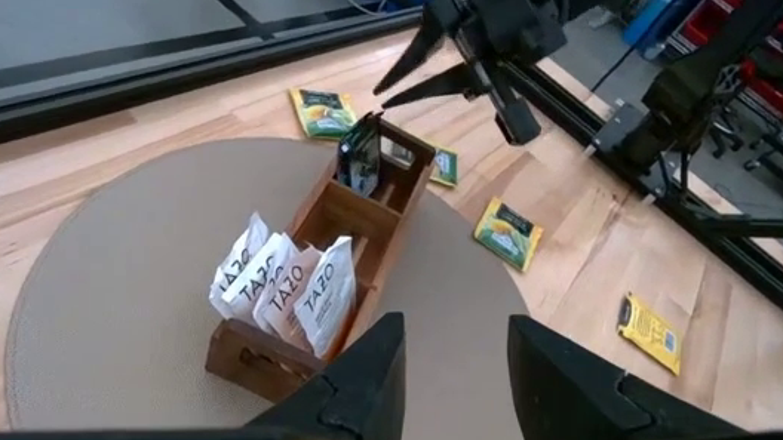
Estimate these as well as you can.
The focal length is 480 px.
### Would a move to the left bring the gripper in line with the wooden tray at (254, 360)? Return JSON.
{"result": true}

### Is the wooden tray still farther away than 30cm along the line the tool tip is pointing? Return JSON.
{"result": false}

